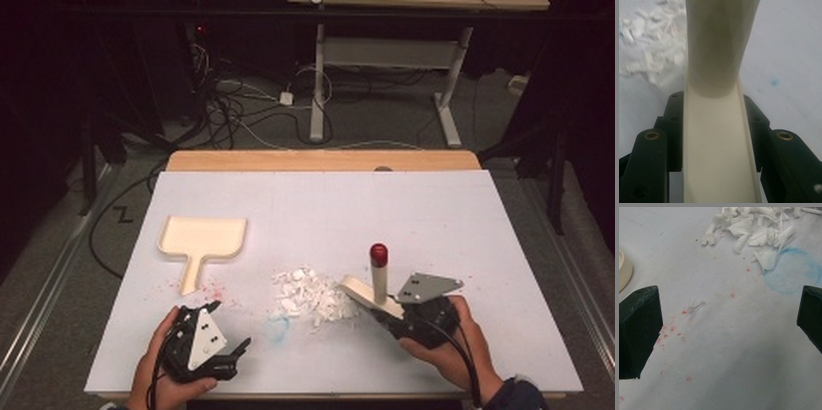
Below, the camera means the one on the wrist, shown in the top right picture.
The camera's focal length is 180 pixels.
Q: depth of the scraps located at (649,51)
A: 19.6 cm.
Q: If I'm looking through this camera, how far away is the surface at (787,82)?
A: 21.6 cm.
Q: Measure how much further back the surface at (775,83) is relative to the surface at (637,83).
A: 3.8 cm.
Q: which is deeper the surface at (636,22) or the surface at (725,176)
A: The surface at (636,22).
